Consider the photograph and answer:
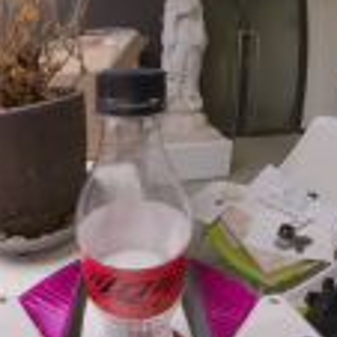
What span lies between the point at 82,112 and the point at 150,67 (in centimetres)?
233.0

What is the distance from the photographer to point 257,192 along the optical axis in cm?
102.6

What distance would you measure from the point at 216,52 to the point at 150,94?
9.713 ft

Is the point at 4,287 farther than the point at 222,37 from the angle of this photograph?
No

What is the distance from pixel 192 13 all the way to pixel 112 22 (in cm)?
83.9

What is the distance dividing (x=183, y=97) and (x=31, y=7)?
1.902 metres

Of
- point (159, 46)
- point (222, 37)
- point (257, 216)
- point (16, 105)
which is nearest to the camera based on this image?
point (16, 105)

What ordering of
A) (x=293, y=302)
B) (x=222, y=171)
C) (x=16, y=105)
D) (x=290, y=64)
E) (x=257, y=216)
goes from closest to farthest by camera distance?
(x=16, y=105)
(x=293, y=302)
(x=257, y=216)
(x=222, y=171)
(x=290, y=64)

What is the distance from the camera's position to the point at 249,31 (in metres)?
2.676

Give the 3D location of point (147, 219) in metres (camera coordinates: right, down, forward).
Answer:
(-0.009, 0.022, 0.111)

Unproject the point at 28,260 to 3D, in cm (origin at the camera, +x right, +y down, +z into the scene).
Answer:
(-19.1, 13.1, 30.7)

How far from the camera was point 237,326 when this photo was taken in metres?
0.082

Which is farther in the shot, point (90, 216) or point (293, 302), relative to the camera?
point (293, 302)

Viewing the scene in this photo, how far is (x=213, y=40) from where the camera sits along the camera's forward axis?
2.637 metres

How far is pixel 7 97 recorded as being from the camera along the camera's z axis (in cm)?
29.1

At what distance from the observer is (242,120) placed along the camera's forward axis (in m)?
3.168

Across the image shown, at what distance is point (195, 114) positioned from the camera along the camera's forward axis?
2.091m

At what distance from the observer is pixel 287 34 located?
285.8 cm

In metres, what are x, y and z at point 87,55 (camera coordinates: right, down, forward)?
(-0.187, -0.271, 0.558)

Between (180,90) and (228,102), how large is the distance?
3.736ft

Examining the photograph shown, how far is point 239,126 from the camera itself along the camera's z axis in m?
3.201

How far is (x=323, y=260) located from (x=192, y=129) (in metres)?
1.555

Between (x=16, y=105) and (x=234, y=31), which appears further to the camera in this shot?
(x=234, y=31)
